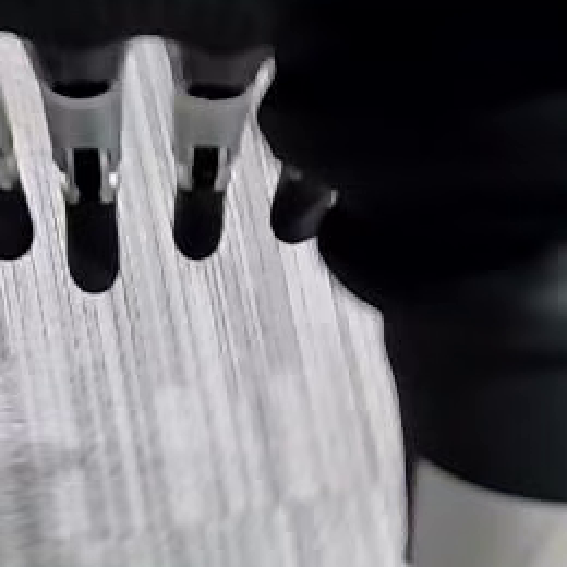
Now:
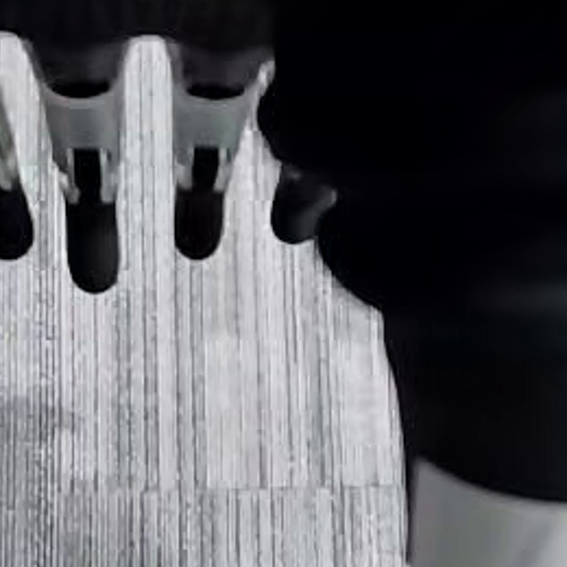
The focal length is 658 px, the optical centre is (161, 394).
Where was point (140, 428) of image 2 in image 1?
[108, 485]
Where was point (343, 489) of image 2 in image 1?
[297, 508]
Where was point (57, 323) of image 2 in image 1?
[20, 404]
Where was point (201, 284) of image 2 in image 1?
[144, 346]
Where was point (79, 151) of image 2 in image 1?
on the gripper
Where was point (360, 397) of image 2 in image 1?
[302, 423]
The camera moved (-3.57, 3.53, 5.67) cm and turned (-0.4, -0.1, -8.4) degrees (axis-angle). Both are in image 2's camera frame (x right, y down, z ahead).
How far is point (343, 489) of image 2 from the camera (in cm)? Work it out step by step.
In image 1: (297, 508)
Lens distortion: small
With the camera's turn undone = (297, 508) rotated by (0.4, 0.1, 8.4) degrees = (280, 522)
Shift in x = 280 - 343 = -63 px
Pixels from centre = 280 - 161 = 119 px
Depth = (focal length · move right - pixels from centre · move ahead) / shift = (658 · (-3.57) - 119 · 5.67) / (-63) = (-2349.06 - 674.73) / (-63) = -3023.79 / (-63) = 48.0 cm
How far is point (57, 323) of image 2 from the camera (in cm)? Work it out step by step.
In image 1: (20, 404)
Lens distortion: small
With the camera's turn undone = (20, 404) rotated by (0.4, 0.1, 8.4) degrees = (22, 379)
Shift in y = 379 - 323 = 56 px
Pixels from centre = 379 - 394 = -15 px
Depth = (focal length · move down - pixels from centre · move ahead) / shift = (658 · 3.53 - (-15) · 5.67) / 56 = (2322.74 - (-85.05)) / 56 = 2407.79 / 56 = 43.0 cm
